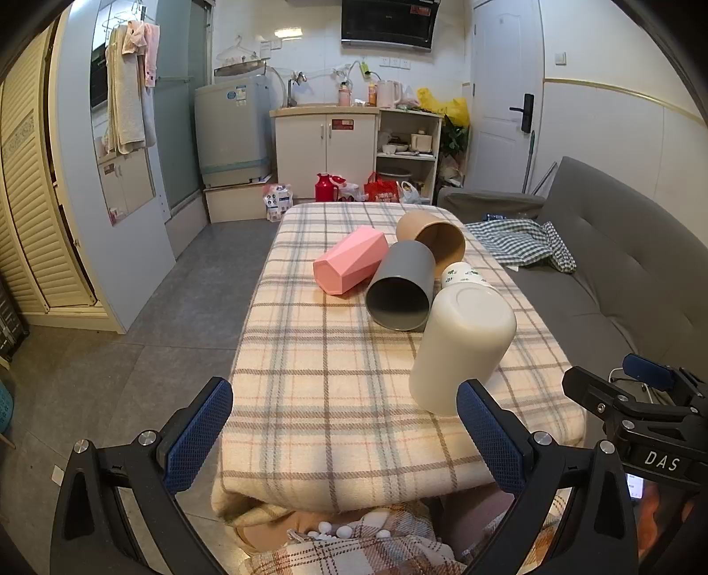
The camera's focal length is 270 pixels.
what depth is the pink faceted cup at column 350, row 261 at 0.323 meters
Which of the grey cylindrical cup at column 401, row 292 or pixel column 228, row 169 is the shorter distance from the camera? The grey cylindrical cup at column 401, row 292
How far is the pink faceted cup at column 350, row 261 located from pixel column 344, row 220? 0.248 meters
